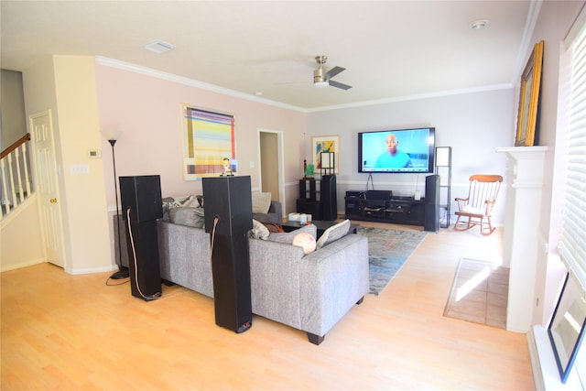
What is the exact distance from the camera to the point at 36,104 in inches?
153

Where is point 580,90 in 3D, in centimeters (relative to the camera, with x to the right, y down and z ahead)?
(146, -53, 156)

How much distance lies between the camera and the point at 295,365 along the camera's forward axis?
6.58 feet

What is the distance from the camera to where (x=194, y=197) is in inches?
175

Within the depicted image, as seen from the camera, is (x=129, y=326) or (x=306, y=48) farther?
(x=306, y=48)

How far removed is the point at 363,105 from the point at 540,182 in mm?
4922

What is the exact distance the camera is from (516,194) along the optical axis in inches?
90.2

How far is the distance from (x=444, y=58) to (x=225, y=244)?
3609 millimetres

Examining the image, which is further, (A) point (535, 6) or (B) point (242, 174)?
(B) point (242, 174)

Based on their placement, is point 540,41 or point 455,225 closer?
point 540,41

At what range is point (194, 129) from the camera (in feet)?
15.9

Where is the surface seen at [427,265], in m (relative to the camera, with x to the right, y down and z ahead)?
(1.68, 0.87, 3.84)

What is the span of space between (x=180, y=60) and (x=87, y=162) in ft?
5.50

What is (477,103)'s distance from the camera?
18.6 ft

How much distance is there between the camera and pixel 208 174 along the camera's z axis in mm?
5121

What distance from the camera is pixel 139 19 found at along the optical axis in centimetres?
271

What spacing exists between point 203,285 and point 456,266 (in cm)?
297

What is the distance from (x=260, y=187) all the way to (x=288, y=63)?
9.10 feet

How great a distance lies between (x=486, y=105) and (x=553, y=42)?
4089 millimetres

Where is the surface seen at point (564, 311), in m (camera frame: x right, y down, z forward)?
(1.54, 0.66, 1.75)

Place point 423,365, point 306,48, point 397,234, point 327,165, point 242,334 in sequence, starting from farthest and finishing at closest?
1. point 327,165
2. point 397,234
3. point 306,48
4. point 242,334
5. point 423,365

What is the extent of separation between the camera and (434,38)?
10.6 feet

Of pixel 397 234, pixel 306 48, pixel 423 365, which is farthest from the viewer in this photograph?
pixel 397 234
